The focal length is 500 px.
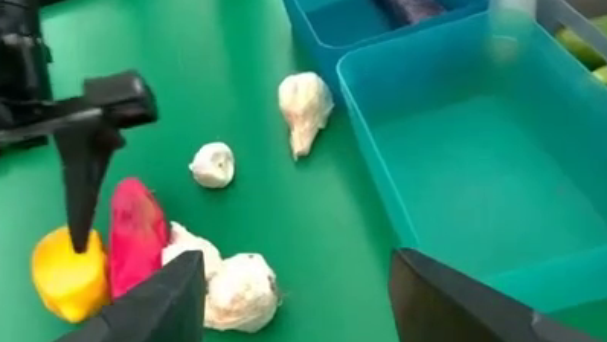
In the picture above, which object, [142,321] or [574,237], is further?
[574,237]

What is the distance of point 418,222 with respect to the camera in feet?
1.04

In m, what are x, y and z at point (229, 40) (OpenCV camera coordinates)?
(-0.078, -0.135, 0.514)

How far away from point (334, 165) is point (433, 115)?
8.3 cm

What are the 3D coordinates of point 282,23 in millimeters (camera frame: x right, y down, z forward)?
(-23, -151, 516)

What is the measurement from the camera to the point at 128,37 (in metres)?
0.56

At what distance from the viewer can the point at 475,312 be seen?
2.97 inches

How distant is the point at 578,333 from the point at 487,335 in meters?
0.01

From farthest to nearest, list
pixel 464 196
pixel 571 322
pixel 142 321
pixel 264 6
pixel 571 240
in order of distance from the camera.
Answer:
pixel 264 6
pixel 464 196
pixel 571 240
pixel 571 322
pixel 142 321

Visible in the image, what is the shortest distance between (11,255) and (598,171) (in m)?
0.40

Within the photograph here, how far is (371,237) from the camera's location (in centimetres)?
31.8

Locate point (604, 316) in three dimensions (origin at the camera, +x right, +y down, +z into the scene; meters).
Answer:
(0.151, 0.074, 0.264)

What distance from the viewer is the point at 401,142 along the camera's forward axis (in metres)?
0.37

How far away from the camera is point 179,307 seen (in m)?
0.08

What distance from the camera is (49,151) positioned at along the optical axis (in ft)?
1.44

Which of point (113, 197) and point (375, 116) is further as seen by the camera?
point (375, 116)

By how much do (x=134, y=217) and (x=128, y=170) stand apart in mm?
97

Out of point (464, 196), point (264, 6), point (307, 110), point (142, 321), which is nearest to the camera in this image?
point (142, 321)

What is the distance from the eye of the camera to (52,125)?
270 millimetres

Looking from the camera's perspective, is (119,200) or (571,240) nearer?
(571,240)

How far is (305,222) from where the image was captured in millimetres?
335

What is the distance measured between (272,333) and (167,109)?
0.25 meters

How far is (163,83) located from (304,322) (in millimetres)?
297
